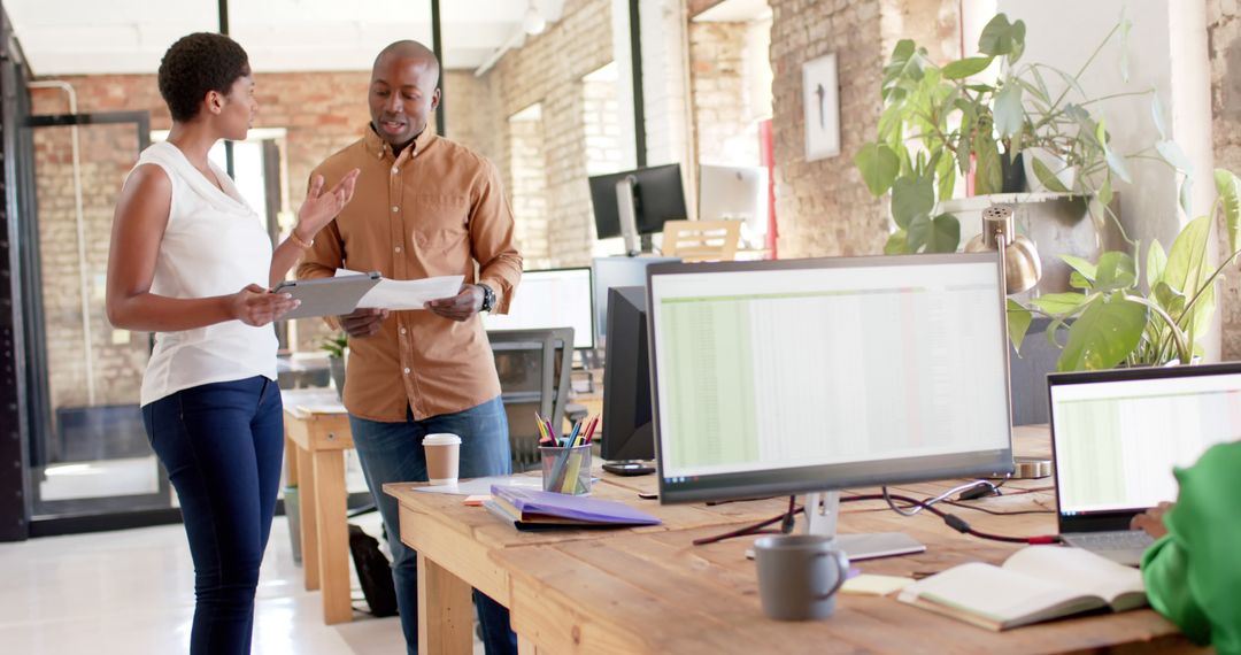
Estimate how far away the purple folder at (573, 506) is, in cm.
186.8
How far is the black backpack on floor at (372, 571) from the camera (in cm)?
433.2
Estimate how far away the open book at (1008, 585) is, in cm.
135.6
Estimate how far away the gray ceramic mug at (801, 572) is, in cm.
131.6
